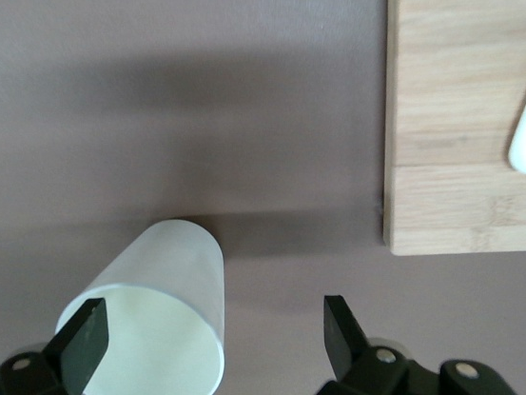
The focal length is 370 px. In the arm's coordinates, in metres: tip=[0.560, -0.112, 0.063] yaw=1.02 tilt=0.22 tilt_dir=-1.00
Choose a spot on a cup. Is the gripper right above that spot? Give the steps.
Cup: pixel (163, 290)
Spot straight below the gripper: (215, 302)
Gap right in the image: about -0.019 m
Gap up in the image: about 0.013 m
Image right, in the arm's axes = (cos(yaw), sin(yaw)) = (cos(1.02), sin(1.02)) = (0.523, 0.852)
Image up, in the arm's axes = (-sin(yaw), cos(yaw)) = (-0.852, 0.523)
Move = gap right * image right + gap up * image up = -0.019 * (0.523, 0.852) + 0.013 * (-0.852, 0.523) = (-0.021, -0.009) m
Goal = tip + move = (0.560, -0.112) + (-0.021, -0.009) = (0.539, -0.121) m
Distance to move = sqrt((-0.021)^2 + (-0.009)^2) = 0.023 m
Lined up (within 0.02 m)? 0.023 >= 0.02, so no
